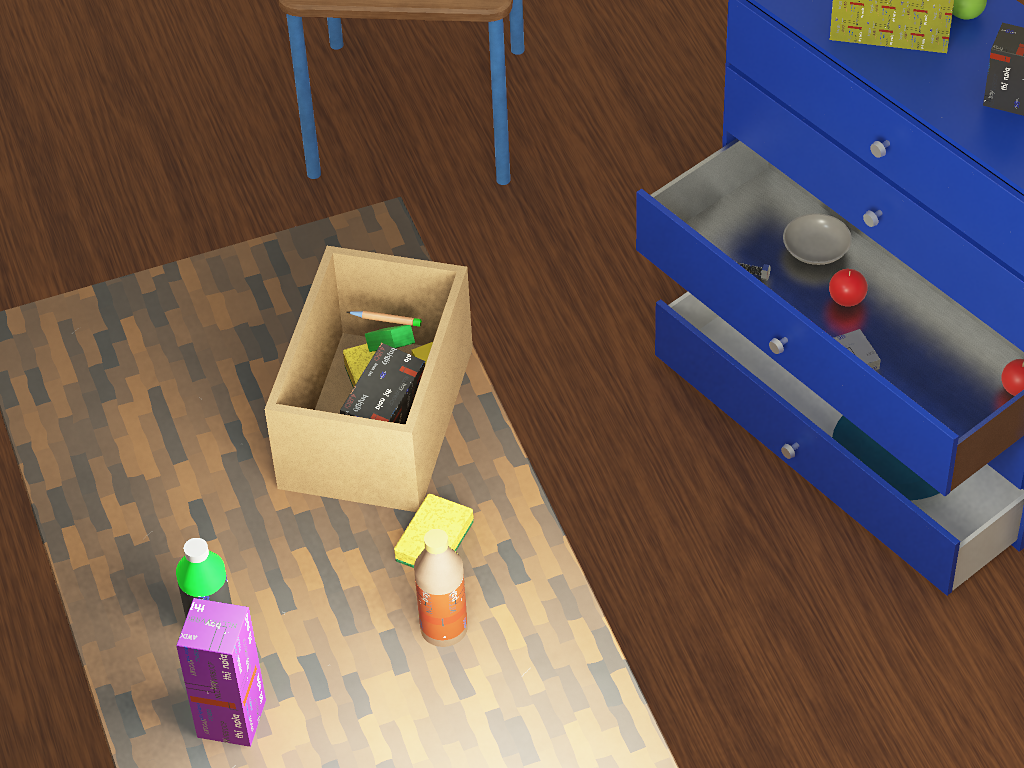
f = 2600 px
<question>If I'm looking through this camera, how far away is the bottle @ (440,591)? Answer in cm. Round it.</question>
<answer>327 cm</answer>
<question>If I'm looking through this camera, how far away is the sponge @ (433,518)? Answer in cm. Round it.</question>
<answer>347 cm</answer>
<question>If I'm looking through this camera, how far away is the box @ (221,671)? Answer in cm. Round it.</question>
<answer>316 cm</answer>
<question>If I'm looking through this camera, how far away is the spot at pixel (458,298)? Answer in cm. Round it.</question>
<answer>354 cm</answer>
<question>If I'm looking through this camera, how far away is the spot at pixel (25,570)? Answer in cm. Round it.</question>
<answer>459 cm</answer>
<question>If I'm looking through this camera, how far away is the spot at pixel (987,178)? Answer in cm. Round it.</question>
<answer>403 cm</answer>
